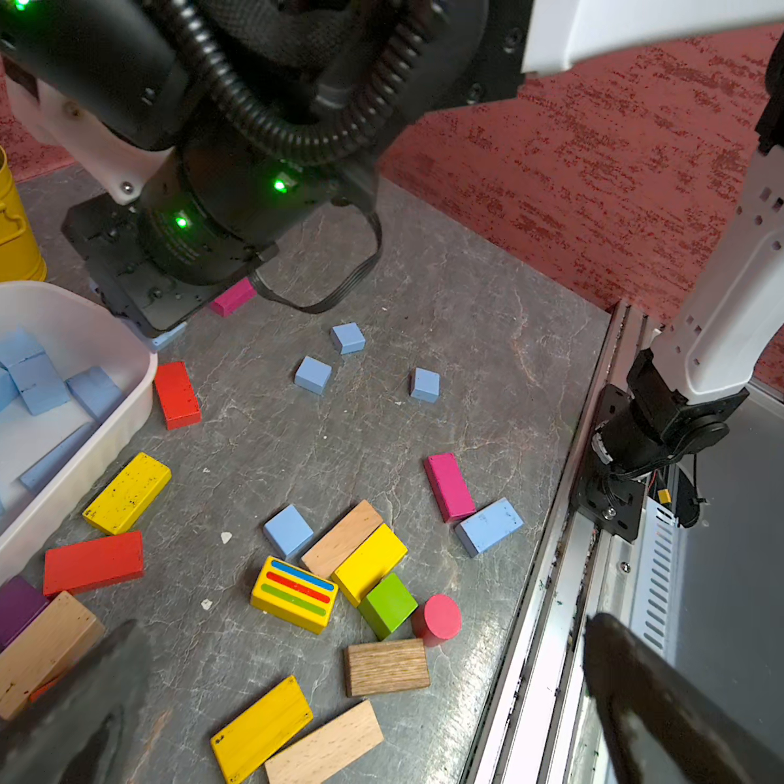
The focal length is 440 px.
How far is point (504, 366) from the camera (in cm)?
56.0
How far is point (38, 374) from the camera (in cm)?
36.3
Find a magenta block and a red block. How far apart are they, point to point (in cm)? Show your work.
Magenta block: at (457, 504), depth ≈ 41.0 cm
Red block: at (104, 562), depth ≈ 31.3 cm
Offset in the image plane ≈ 27.1 cm
Depth offset = 41.0 - 31.3 = 9.7 cm
Straight-line distance = sqrt(offset in the image plane^2 + depth offset^2) = sqrt(27.1^2 + 9.7^2) = 28.8 cm
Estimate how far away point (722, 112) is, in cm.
53.5
